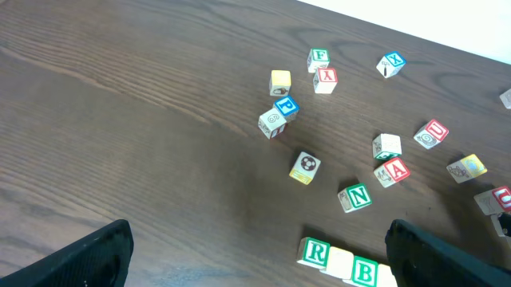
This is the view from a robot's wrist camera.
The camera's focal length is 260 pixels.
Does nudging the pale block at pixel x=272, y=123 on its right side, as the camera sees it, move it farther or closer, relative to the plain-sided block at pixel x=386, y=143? farther
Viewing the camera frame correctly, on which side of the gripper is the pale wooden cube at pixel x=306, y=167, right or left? right
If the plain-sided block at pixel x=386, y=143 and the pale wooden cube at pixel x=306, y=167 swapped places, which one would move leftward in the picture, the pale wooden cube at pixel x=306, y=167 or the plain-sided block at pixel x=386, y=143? the plain-sided block
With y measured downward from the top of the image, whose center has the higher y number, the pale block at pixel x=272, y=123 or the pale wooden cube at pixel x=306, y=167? the pale wooden cube
